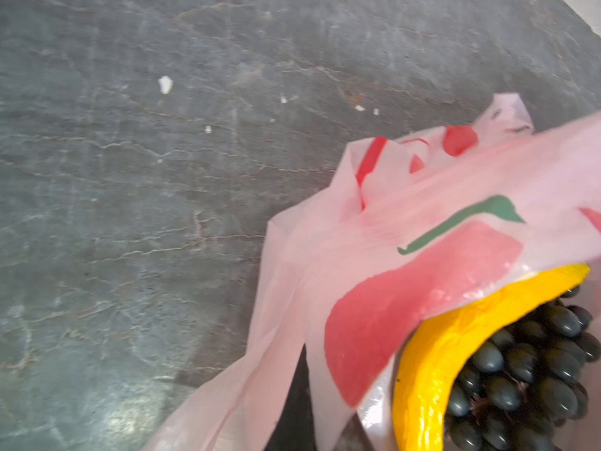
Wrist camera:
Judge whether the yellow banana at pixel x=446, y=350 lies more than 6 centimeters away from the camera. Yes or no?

Yes

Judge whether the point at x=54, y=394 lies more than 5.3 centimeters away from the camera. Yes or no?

Yes

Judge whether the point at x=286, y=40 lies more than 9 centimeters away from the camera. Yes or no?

Yes

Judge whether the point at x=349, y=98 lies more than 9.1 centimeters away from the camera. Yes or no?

Yes

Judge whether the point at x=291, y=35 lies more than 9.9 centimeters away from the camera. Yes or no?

Yes

